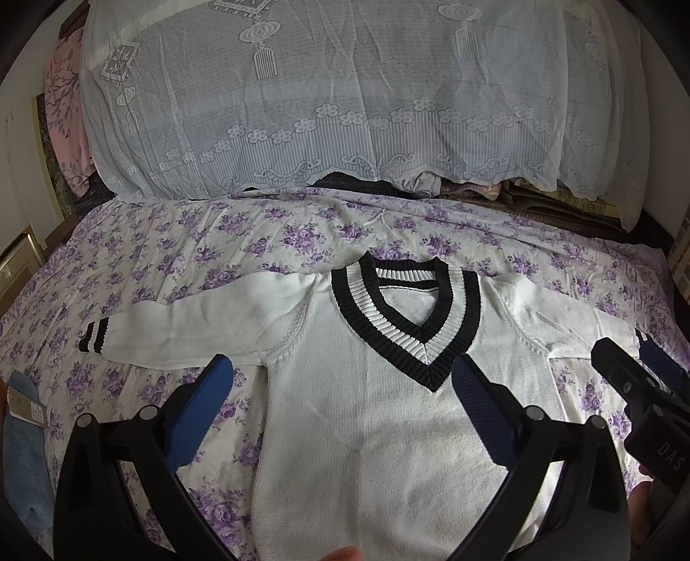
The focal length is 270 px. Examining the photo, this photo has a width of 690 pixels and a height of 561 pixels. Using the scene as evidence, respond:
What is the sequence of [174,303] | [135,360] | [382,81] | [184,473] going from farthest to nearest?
[382,81] > [174,303] > [135,360] > [184,473]

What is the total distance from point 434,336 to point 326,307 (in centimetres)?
14.7

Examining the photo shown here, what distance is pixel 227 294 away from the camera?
0.36 metres

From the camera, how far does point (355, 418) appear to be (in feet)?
0.79

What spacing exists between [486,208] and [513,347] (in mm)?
354

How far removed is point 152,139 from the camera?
1.770 feet

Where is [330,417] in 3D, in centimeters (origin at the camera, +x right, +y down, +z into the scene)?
(-1.1, 13.3, 24.3)

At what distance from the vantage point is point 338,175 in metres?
0.61

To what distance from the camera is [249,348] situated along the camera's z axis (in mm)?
298

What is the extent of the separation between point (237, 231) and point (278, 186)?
0.22 metres

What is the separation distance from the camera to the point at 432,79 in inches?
16.26

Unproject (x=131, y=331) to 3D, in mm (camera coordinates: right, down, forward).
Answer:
(-316, 71, 302)

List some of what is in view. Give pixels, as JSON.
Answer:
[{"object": "white lace cover", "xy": [345, 95]}, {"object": "light blue cloth", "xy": [22, 449]}]

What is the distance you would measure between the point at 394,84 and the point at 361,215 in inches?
12.28

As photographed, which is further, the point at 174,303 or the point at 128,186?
the point at 128,186

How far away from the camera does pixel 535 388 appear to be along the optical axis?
0.790ft

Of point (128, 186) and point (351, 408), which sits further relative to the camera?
point (128, 186)

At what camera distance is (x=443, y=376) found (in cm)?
26.9
